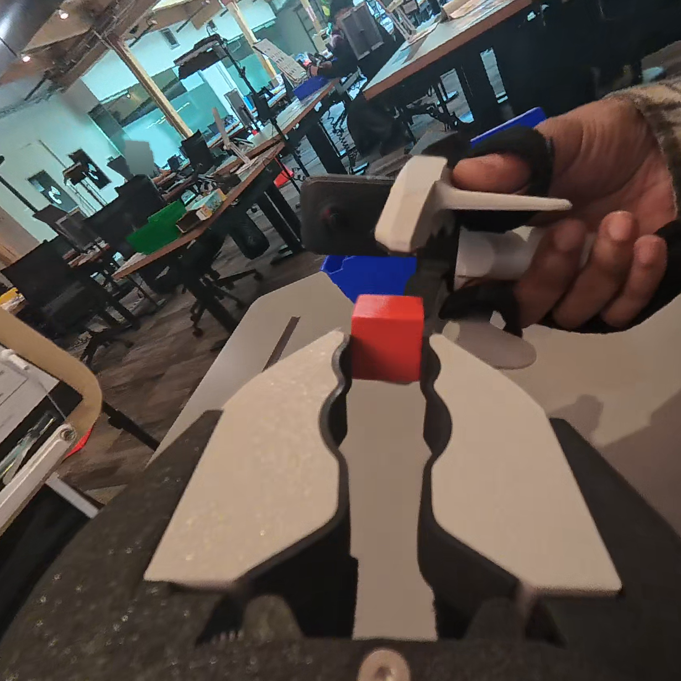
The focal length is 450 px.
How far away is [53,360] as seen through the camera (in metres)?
0.472

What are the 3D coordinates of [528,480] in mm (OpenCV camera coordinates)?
(34, 25, 74)

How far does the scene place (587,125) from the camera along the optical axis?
0.634 ft

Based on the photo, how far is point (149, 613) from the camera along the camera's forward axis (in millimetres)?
59

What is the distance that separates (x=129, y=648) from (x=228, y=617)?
0.012 metres

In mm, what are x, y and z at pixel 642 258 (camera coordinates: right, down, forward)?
(136, -35, 187)

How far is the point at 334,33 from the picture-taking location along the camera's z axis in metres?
3.896

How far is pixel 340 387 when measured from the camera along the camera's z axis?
10.1 centimetres

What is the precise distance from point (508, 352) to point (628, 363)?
22.0 centimetres

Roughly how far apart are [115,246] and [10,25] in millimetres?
3000

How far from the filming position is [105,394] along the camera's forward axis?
3620mm

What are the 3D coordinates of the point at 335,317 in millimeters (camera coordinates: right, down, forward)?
(0, -30, 680)

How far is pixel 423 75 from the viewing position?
5.394ft

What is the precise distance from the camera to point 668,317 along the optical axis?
1.101ft

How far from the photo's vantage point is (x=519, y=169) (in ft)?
0.603
